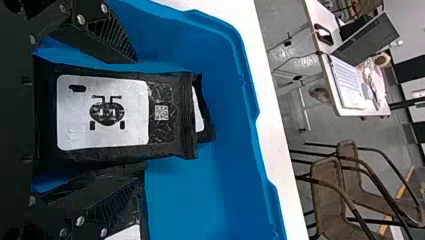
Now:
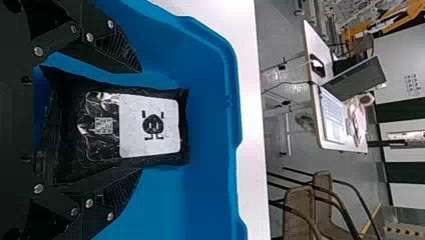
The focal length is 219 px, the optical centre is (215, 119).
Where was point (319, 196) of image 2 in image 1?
[345, 165]
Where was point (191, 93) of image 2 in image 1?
[204, 77]
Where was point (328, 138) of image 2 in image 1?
[345, 105]
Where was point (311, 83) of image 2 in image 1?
[319, 53]
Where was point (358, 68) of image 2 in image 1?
[366, 29]
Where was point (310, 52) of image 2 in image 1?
[314, 22]
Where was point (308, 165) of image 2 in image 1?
[329, 137]
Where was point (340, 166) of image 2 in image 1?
[363, 134]
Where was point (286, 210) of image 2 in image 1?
[313, 183]
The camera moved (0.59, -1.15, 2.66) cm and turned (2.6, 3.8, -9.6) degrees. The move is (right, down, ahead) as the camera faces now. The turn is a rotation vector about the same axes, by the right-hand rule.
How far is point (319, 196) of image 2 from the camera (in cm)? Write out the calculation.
Same point in image 1: (345, 165)
Lens distortion: small
Corrected for the turn = (345, 165) rotated by (-2.6, -3.8, 9.6) degrees = (318, 193)
Disparity in y = 193 − 196 = -3 px, too small to triangulate
Estimated depth ≈ 149.7 cm
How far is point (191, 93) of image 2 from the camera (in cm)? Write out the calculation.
Same point in image 1: (204, 77)
Lens distortion: small
Corrected for the turn = (204, 77) rotated by (-2.6, -3.8, 9.6) degrees = (196, 85)
Disparity in y = 85 − 93 = -8 px, too small to triangulate
Estimated depth ≈ 27.5 cm
